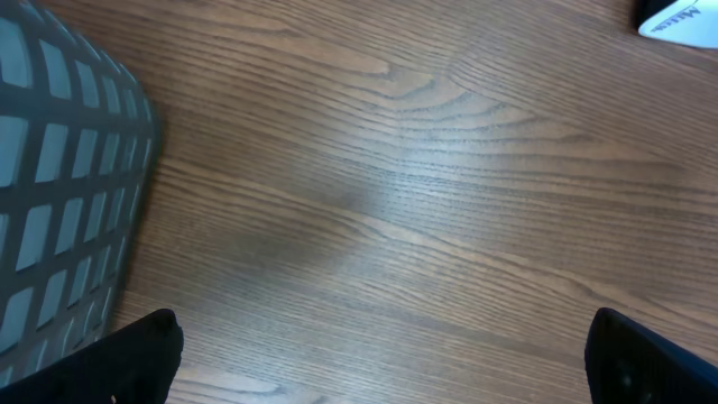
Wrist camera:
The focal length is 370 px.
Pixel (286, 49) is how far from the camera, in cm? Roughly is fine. 28 cm
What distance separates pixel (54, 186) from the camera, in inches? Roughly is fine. 6 in
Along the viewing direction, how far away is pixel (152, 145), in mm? 254 mm
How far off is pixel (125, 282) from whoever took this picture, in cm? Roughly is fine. 29 cm
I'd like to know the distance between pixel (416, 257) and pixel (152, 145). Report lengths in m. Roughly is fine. 0.22 m
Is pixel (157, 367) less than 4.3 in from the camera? yes
